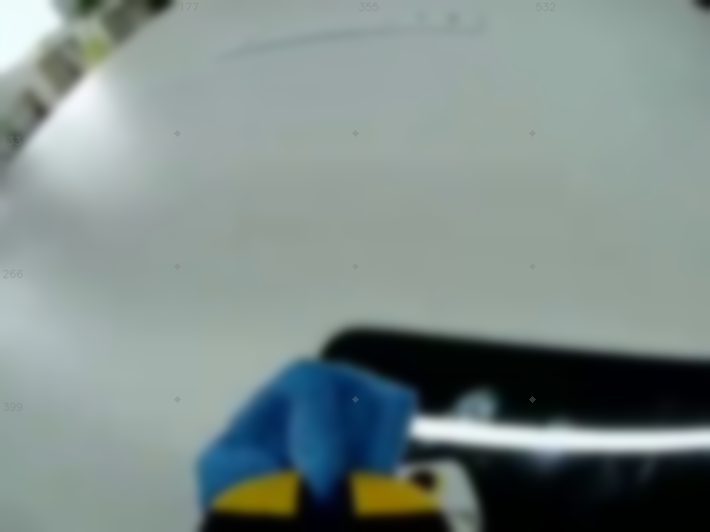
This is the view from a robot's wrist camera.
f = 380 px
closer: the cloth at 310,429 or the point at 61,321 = The cloth at 310,429
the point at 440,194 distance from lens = 19.8 cm
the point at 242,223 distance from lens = 21.1 cm
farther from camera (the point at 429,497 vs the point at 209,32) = The point at 209,32
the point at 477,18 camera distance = 33.4 cm
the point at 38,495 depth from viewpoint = 13.1 cm
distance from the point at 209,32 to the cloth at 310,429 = 59.0 cm
